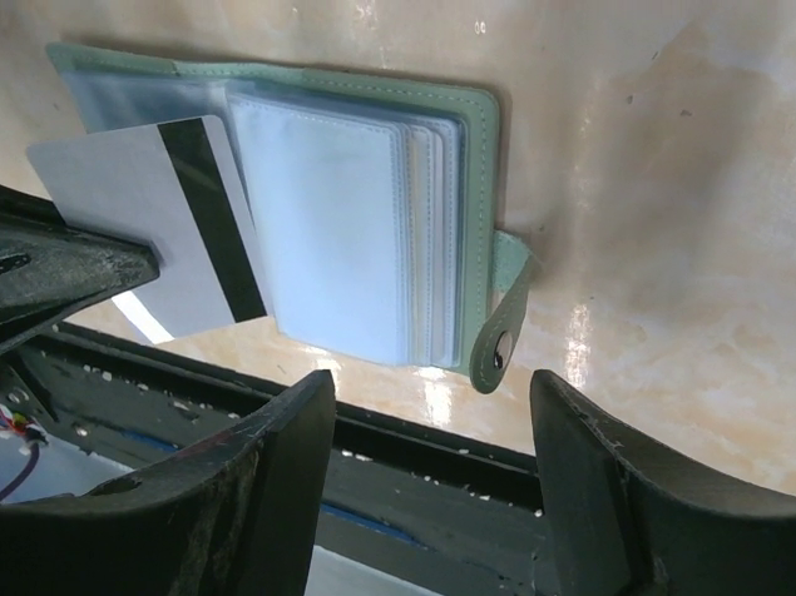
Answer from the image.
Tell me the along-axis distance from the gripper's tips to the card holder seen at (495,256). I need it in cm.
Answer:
3.9 centimeters
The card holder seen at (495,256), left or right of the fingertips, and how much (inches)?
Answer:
0.8 inches right
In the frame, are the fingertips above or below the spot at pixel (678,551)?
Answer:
above
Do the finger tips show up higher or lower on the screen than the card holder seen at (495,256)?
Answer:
lower
